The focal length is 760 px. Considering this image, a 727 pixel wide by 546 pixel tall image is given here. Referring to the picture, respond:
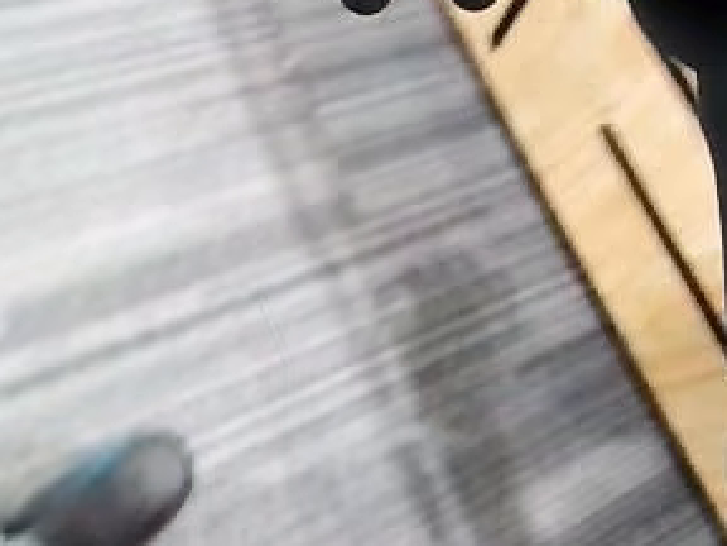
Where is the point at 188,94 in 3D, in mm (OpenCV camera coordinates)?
(-151, -155, 667)

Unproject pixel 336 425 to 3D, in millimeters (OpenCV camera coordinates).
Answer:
(-18, 114, 605)

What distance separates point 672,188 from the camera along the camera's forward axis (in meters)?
0.542

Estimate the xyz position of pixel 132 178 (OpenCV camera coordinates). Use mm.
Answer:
(-187, -79, 642)

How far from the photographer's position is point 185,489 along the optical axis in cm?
57.5

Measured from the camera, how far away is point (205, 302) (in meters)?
0.619

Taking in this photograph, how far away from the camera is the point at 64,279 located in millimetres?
612

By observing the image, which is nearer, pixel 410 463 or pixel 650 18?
pixel 650 18

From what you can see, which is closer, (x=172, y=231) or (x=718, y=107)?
(x=718, y=107)

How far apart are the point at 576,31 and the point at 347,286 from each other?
27.7 cm

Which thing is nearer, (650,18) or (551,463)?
(650,18)

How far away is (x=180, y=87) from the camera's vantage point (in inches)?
26.34

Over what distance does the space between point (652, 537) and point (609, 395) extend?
0.111 m

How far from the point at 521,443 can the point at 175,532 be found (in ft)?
0.859

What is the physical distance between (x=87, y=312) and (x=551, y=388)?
0.368 meters

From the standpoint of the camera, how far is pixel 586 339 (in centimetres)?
64.6

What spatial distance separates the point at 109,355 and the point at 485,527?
310 millimetres

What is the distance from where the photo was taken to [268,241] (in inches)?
25.18

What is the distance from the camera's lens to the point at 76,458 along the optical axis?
579 millimetres

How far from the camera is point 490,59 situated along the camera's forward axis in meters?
0.703

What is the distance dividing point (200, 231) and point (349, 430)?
0.198 meters
